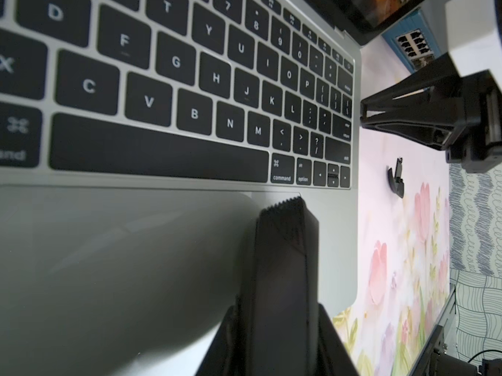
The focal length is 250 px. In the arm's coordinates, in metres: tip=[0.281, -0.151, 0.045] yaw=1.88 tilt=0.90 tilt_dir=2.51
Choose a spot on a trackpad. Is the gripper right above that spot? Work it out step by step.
Trackpad: at (111, 269)
Going straight down, the gripper lands at: (222, 289)
Offset right in the picture ≈ -0.046 m
Offset up in the picture ≈ 0.021 m
Picture right, in the arm's axes = (cos(yaw), sin(yaw)) = (cos(1.88), sin(1.88)) = (-0.304, 0.953)
Picture up, in the arm's axes = (-sin(yaw), cos(yaw)) = (-0.953, -0.304)
Move = offset right × picture right + offset up × picture up = -0.046 × (-0.304, 0.953) + 0.021 × (-0.953, -0.304) = (-0.006, -0.050) m
New position = tip + move = (0.281, -0.151) + (-0.006, -0.050) = (0.275, -0.201) m
Distance to move = √((-0.006)² + (-0.050)²) = 0.050 m
Lined up (within 0.02 m)? 0.050 ≥ 0.02, so no
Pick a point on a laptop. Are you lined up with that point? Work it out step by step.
Laptop: at (143, 99)
Going straight down, the gripper lands at: (222, 289)
Offset right in the picture ≈ -0.037 m
Offset up in the picture ≈ 0.079 m
Picture right, in the arm's axes = (cos(yaw), sin(yaw)) = (cos(1.88), sin(1.88)) = (-0.304, 0.953)
Picture up, in the arm's axes = (-sin(yaw), cos(yaw)) = (-0.953, -0.304)
Move = offset right × picture right + offset up × picture up = -0.037 × (-0.304, 0.953) + 0.079 × (-0.953, -0.304) = (-0.064, -0.059) m
New position = tip + move = (0.281, -0.151) + (-0.064, -0.059) = (0.217, -0.210) m
Distance to move = √((-0.064)² + (-0.059)²) = 0.087 m
Lined up (within 0.02 m)? 0.087 ≥ 0.02, so no
